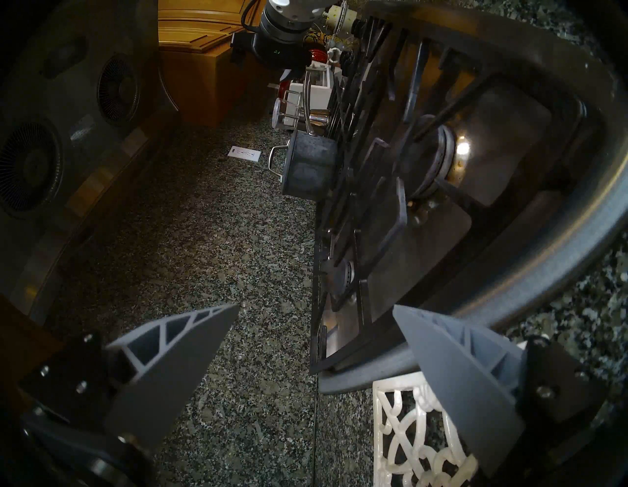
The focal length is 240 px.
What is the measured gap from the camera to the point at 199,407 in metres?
0.386

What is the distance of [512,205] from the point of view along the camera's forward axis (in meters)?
0.096

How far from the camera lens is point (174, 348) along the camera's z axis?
71 millimetres

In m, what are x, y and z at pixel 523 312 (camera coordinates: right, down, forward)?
(0.111, 0.036, 0.110)

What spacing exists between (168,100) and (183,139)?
182mm

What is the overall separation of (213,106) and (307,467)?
3.732 ft

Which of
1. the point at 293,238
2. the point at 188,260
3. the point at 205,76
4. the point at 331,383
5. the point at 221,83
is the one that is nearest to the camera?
the point at 331,383

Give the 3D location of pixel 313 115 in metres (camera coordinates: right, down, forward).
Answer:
(0.001, -0.422, 0.755)

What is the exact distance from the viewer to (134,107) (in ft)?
2.160

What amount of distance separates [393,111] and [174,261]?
21.61 inches

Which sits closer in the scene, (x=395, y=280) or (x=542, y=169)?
(x=542, y=169)

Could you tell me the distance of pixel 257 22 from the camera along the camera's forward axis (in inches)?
46.94

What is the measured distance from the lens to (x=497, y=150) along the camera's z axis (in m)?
0.157

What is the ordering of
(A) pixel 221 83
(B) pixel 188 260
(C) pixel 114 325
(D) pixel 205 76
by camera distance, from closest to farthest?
(C) pixel 114 325
(B) pixel 188 260
(D) pixel 205 76
(A) pixel 221 83

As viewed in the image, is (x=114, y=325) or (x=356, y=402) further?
(x=114, y=325)

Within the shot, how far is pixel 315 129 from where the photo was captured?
30.27 inches

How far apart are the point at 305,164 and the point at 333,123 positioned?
0.876 feet

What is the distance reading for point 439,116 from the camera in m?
0.164

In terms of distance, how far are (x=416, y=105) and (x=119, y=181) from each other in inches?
29.84

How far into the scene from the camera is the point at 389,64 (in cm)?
28.2

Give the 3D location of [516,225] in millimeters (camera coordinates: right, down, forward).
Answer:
(93, -9, 98)

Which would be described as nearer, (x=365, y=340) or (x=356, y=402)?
(x=365, y=340)

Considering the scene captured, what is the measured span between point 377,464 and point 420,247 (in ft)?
0.657
